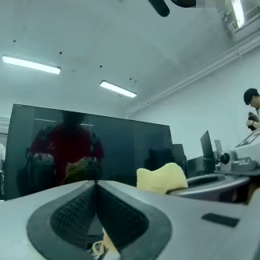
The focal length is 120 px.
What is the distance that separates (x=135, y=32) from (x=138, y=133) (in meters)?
2.608

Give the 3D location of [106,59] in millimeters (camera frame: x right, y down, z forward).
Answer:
(-509, -1753, 2640)

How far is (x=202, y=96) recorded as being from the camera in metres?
3.033

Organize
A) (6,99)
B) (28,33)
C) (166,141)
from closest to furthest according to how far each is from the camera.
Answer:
(166,141)
(28,33)
(6,99)

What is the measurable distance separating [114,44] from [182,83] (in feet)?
6.773

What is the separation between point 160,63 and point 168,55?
1.018 feet

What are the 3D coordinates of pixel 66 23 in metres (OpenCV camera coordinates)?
(-1.061, -2.040, 1.513)

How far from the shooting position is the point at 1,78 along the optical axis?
6.126ft

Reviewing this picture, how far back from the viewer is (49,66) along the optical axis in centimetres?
172.7

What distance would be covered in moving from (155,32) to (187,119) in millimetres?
2308

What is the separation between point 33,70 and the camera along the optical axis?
2.163 m

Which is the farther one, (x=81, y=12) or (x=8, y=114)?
(x=8, y=114)

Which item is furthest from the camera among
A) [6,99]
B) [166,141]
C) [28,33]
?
[6,99]

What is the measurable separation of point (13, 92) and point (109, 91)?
118.22 inches

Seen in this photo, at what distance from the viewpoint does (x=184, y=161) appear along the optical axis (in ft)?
4.296

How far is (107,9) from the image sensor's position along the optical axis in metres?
1.528

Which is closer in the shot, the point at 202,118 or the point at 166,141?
the point at 166,141

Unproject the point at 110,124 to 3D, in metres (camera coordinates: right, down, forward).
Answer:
(-0.064, -0.018, 0.389)

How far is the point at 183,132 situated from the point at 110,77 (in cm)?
256.8

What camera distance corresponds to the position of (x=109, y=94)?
395.8 centimetres

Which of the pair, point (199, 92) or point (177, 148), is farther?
point (199, 92)

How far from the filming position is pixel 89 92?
355.9cm

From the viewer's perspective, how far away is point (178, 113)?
11.373ft
